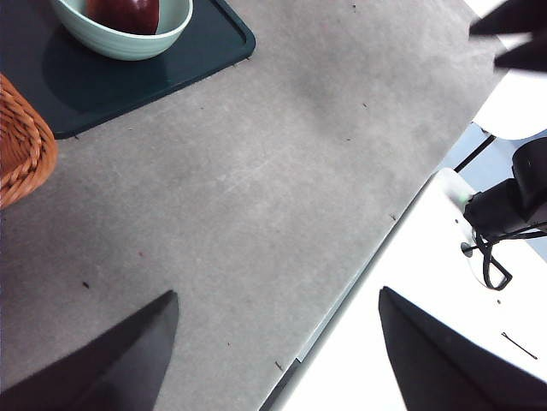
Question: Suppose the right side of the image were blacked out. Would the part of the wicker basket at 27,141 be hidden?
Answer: No

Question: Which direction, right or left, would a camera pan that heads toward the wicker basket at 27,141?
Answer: Left

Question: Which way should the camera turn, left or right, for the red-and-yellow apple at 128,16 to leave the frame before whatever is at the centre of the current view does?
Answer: Right

